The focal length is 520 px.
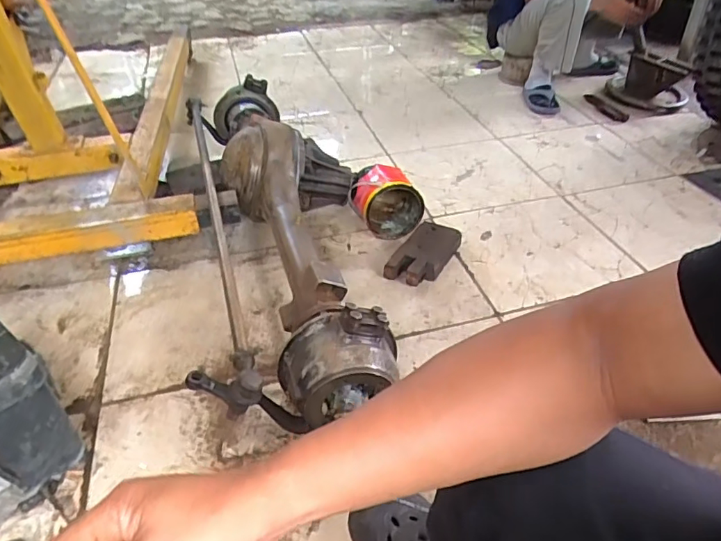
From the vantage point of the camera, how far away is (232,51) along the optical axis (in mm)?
2412

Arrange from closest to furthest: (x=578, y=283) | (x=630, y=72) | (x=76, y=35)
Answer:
(x=578, y=283) → (x=630, y=72) → (x=76, y=35)

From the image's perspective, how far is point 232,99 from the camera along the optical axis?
150.7 cm

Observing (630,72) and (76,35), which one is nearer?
(630,72)

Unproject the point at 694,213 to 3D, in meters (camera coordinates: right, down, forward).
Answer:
(0.780, -0.134, 1.201)

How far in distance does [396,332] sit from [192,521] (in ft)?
2.70

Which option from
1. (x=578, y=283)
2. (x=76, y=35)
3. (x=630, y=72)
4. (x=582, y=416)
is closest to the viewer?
(x=582, y=416)

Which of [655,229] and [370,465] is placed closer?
[370,465]

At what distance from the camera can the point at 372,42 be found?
7.546ft

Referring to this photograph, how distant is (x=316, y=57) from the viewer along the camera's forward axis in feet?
7.63

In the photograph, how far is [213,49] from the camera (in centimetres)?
241.5

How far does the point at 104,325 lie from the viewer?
1110mm

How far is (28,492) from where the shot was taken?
817 millimetres

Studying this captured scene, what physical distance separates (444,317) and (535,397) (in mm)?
800

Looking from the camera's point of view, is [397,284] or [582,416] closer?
[582,416]

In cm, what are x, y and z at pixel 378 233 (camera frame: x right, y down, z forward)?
(4.6, -9.4, 131.5)

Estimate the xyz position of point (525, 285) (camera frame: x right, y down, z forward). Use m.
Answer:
(0.367, 0.033, 1.150)

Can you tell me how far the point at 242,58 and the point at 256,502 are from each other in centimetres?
237.9

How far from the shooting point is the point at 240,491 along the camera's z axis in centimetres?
29.7

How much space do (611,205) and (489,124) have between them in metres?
0.49

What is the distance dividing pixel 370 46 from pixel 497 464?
90.03 inches

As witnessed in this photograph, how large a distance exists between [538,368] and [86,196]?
150.3 cm

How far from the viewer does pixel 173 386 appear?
0.99 meters
